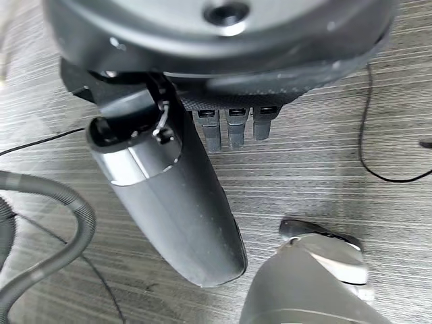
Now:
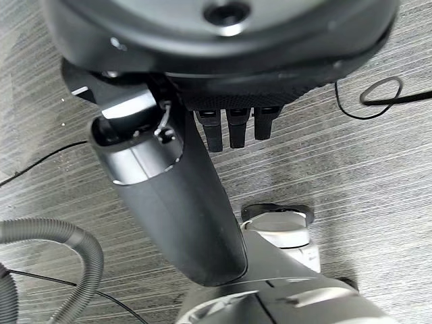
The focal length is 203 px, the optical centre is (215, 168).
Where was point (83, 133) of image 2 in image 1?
hidden
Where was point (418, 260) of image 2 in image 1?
out of view
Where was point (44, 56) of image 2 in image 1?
hidden
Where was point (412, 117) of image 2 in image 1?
out of view
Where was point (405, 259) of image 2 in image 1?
out of view
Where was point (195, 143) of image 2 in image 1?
on the gripper
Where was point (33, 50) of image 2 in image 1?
hidden
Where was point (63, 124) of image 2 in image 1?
hidden
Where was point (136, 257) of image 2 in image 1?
[130, 237]
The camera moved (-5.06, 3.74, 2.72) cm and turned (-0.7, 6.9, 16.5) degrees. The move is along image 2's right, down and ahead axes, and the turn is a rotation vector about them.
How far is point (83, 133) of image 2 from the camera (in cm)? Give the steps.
In image 1: hidden, so can't triangulate
Depth ≈ 84.2 cm
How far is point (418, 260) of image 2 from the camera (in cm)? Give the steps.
In image 1: out of view, so can't triangulate
Depth ≈ 48.8 cm
